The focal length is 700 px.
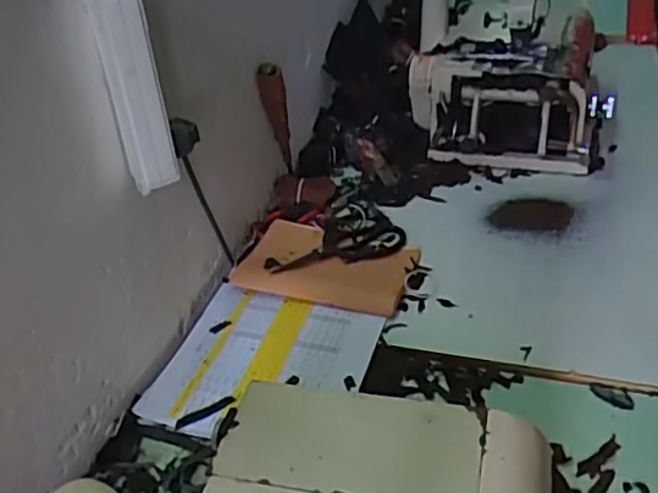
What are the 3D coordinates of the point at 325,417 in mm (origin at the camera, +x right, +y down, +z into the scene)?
(-3, 122, 496)

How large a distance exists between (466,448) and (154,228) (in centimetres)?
40.8

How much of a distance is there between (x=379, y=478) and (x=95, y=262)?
0.350 meters

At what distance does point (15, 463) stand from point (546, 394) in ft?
1.580

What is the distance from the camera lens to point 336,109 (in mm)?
1193

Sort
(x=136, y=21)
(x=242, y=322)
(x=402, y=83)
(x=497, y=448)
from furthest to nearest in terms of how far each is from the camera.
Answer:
1. (x=402, y=83)
2. (x=242, y=322)
3. (x=136, y=21)
4. (x=497, y=448)

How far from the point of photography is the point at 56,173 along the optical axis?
22.80 inches

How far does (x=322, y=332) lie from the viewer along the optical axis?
772 mm

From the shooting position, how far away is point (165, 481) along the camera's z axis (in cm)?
63.8

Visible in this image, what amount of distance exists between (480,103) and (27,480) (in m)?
0.769

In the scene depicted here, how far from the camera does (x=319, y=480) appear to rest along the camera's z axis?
1.496 ft

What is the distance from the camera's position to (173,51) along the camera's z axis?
2.356 feet

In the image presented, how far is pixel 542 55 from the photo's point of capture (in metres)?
1.017

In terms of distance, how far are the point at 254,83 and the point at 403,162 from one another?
0.946 feet

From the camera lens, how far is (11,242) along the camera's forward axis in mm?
547

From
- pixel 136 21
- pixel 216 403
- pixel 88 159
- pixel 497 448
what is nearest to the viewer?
pixel 497 448

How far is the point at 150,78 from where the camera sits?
22.66 inches

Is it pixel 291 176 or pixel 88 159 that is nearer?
pixel 88 159

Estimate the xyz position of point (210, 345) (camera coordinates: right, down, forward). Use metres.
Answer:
(-0.131, 0.110, 0.774)

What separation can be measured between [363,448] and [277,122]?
0.566 m

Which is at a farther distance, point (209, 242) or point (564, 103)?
point (564, 103)

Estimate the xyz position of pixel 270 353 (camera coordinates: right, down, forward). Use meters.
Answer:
(-0.063, 0.115, 0.749)

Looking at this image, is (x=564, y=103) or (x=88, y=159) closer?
(x=88, y=159)
